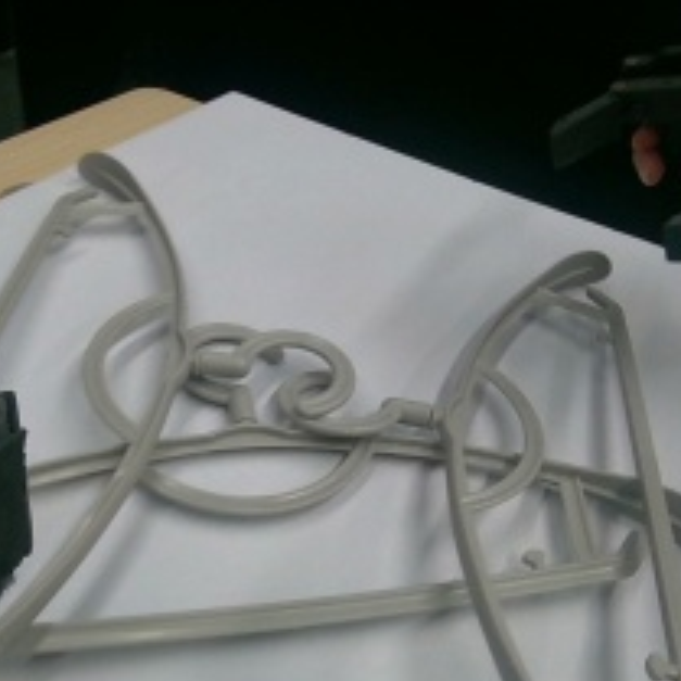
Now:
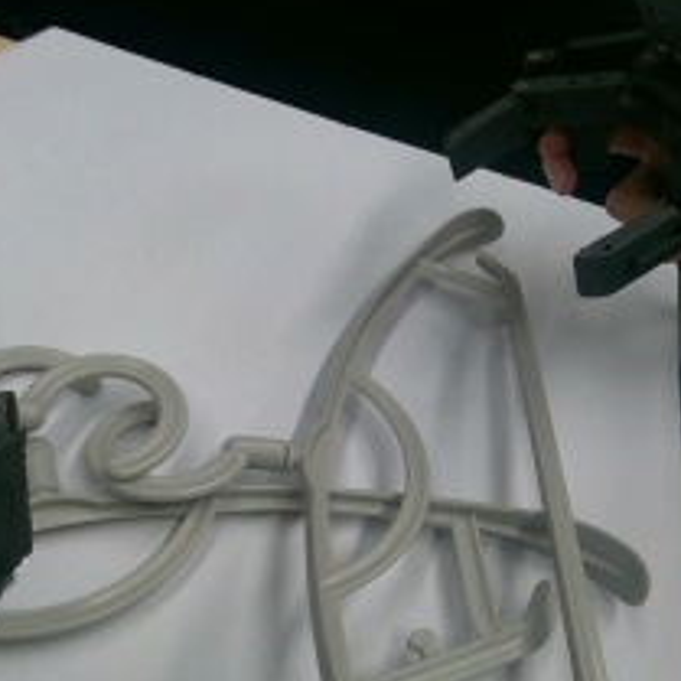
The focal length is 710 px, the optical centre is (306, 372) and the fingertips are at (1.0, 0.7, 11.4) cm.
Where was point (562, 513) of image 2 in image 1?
[653, 480]
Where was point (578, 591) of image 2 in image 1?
[664, 533]
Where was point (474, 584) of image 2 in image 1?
[577, 525]
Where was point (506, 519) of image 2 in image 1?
[606, 483]
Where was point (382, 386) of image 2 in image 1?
[506, 376]
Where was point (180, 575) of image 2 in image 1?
[346, 492]
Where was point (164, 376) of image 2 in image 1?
[337, 350]
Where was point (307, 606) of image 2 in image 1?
[447, 520]
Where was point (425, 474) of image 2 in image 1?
[540, 440]
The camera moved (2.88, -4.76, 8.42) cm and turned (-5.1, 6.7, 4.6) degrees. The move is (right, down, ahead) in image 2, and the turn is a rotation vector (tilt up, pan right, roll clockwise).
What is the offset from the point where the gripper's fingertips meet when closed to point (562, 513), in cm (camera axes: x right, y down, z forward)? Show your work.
In image 1: (653, 480)
Lens distortion: small
Without the rotation = (653, 480) rotated by (5.1, -6.7, -4.6) degrees = (558, 389)
Shift in y = 389 - 513 = -124 px
Pixels from centre = 389 - 372 = 17 px
Depth = (focal length · move down - pixels from centre · move ahead) / shift = (710 · (-4.76) - 17 · 8.42) / (-124) = (-3379.6 - 143.14) / (-124) = -3522.74 / (-124) = 28.4 cm
Right of the camera = (x - centre x) · depth / focal length = (562 - 306) · 28.4 / 710 = 10.2 cm
Down from the camera = (y - centre y) · depth / focal length = (513 - 372) · 28.4 / 710 = 5.6 cm
From the fingertips = (right, down, depth) - fingertips = (10.2, 5.6, 28.4) - (1.0, 0.7, 11.4) = (9.2, 4.9, 17.0) cm
If I closed now, would that point be between the fingertips? no
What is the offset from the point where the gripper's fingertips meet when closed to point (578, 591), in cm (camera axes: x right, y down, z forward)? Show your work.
In image 1: (664, 533)
Lens distortion: small
Without the rotation = (664, 533) rotated by (5.1, -6.7, -4.6) degrees = (570, 437)
Shift in y = 437 - 591 = -154 px
Pixels from centre = 437 - 372 = 65 px
Depth = (focal length · move down - pixels from centre · move ahead) / shift = (710 · (-4.76) - 65 · 8.42) / (-154) = (-3379.6 - 547.3) / (-154) = -3926.9 / (-154) = 25.5 cm
Right of the camera = (x - centre x) · depth / focal length = (578 - 306) · 25.5 / 710 = 9.8 cm
Down from the camera = (y - centre y) · depth / focal length = (591 - 372) · 25.5 / 710 = 7.9 cm
From the fingertips = (right, down, depth) - fingertips = (9.8, 7.9, 25.5) - (1.0, 0.7, 11.4) = (8.8, 7.2, 14.1) cm
If I closed now, would that point be between the fingertips? no
